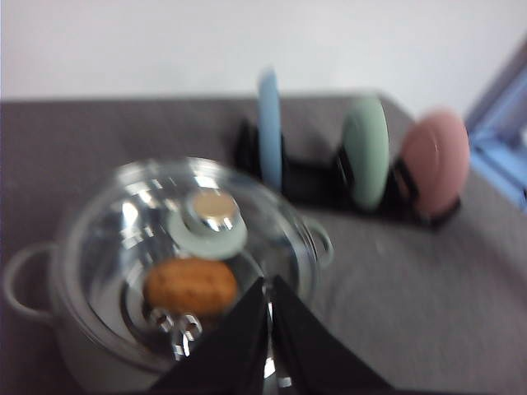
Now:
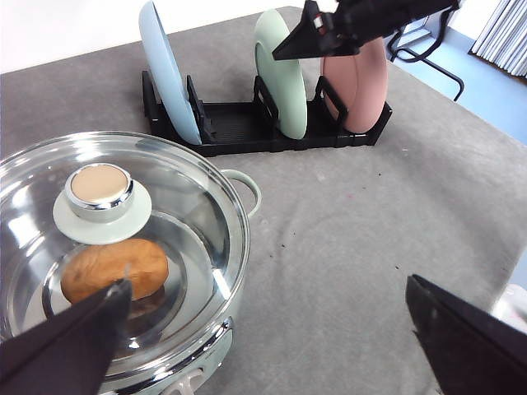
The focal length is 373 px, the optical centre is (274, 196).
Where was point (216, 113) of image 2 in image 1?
[296, 170]
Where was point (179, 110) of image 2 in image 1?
[271, 162]
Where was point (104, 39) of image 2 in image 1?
[213, 87]
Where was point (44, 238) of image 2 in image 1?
[141, 239]
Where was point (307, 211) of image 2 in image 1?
[362, 277]
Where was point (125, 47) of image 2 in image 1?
[228, 96]
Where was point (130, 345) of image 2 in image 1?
on the gripper
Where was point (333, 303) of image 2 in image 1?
hidden
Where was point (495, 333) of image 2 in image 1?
on the gripper
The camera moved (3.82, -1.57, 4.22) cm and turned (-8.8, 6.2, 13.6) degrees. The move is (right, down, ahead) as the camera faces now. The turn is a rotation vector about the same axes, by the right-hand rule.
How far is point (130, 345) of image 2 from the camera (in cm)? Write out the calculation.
In image 1: it moves with the camera, so can't triangulate
Depth by eye ~ 10.5 cm
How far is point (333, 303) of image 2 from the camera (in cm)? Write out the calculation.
In image 1: hidden, so can't triangulate
Depth by eye ~ 47.3 cm
